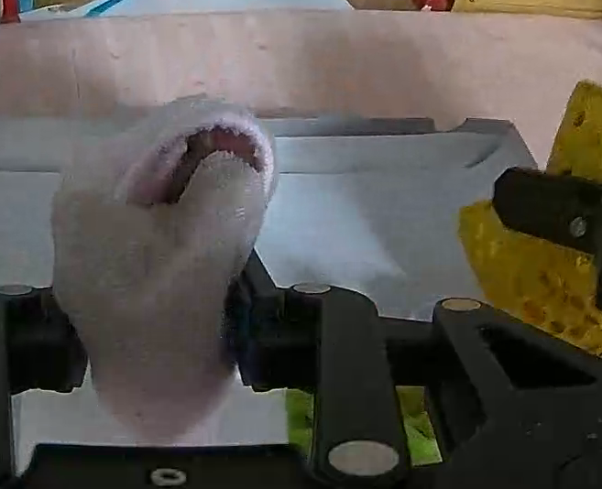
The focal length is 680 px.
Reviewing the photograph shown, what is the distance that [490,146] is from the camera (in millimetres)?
350

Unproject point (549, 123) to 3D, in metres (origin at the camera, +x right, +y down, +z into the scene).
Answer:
(0.159, -0.069, 0.410)

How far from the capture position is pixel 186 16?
0.388 metres

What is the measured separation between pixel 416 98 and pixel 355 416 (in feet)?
1.118

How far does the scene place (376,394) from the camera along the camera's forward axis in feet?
0.261

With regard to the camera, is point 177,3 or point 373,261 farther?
point 177,3

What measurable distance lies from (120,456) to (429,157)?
0.972 feet

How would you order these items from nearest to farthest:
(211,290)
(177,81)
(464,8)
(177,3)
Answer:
(211,290), (177,81), (177,3), (464,8)

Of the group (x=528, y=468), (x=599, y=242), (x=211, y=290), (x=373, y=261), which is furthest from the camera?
(x=373, y=261)

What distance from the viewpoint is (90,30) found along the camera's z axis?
1.183ft

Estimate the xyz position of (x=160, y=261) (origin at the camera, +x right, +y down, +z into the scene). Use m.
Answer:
(-0.023, 0.003, 0.112)

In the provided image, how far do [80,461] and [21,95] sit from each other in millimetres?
299

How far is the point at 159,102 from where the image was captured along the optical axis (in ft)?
1.127

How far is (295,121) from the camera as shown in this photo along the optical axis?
0.317 meters

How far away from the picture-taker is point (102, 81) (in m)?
0.342

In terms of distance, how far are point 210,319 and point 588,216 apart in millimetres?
110

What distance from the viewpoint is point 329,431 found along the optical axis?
0.237ft

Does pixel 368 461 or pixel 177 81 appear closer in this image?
pixel 368 461

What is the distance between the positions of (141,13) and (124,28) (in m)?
0.019

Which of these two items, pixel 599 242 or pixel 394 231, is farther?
pixel 394 231

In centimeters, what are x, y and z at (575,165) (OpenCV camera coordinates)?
(8.3, -2.0, 19.3)

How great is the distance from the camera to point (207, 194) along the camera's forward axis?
0.385 feet
